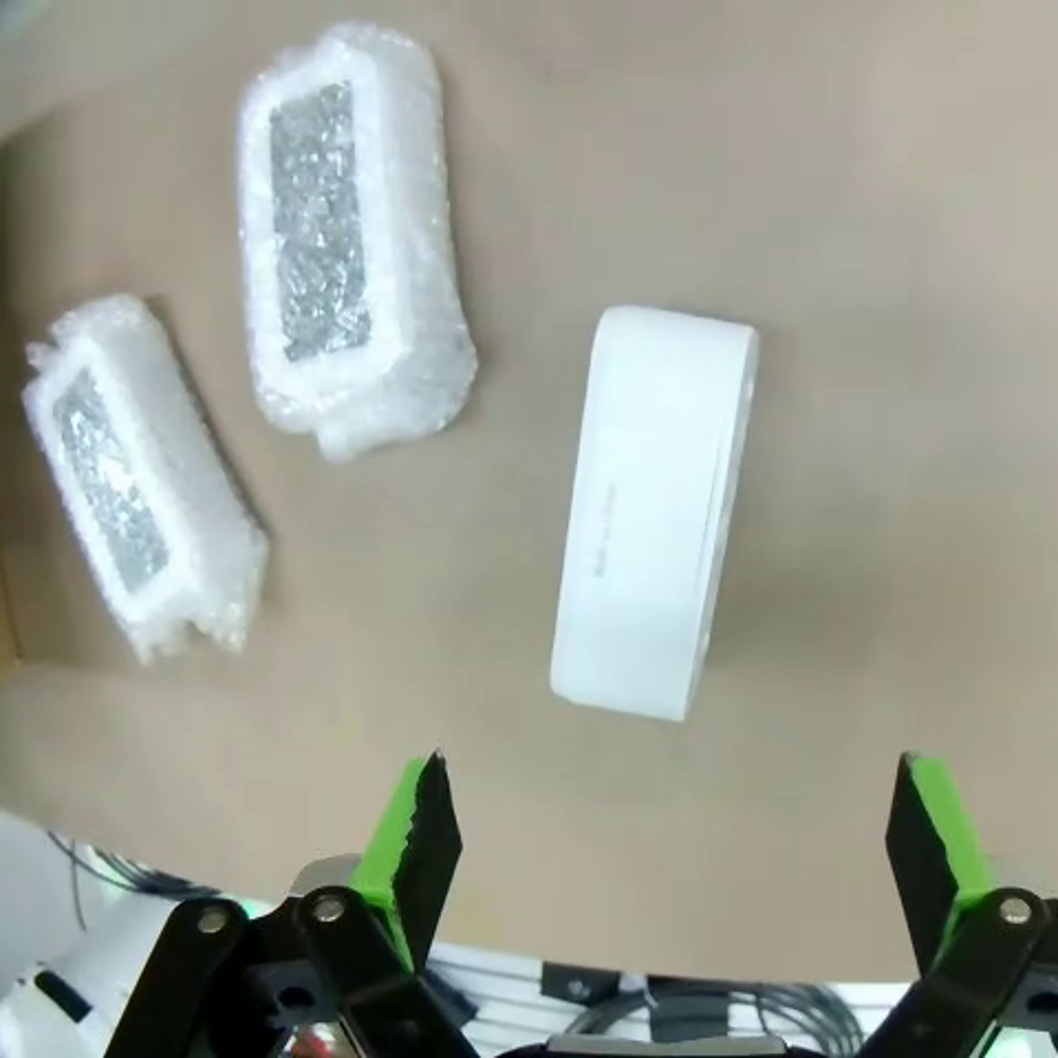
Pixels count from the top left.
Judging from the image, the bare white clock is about thirteen centimetres long.
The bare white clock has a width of five centimetres.
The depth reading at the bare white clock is twenty-four centimetres.
